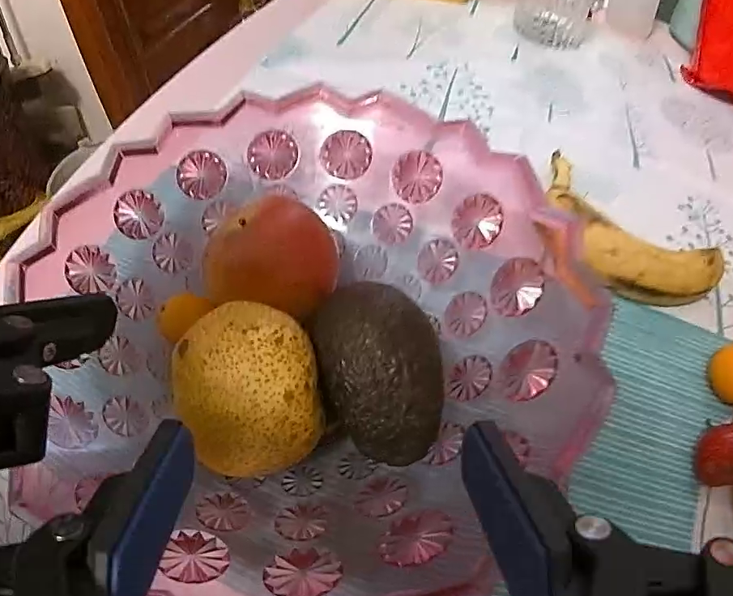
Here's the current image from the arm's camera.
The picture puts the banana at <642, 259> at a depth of 25.6 cm.
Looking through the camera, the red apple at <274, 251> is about 21.9 cm away.
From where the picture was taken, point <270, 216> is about 22.9 cm away.
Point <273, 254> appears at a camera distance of 21.9 cm.
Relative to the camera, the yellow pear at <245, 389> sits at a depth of 17.0 cm.
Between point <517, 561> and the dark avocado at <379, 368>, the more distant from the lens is the dark avocado at <379, 368>.
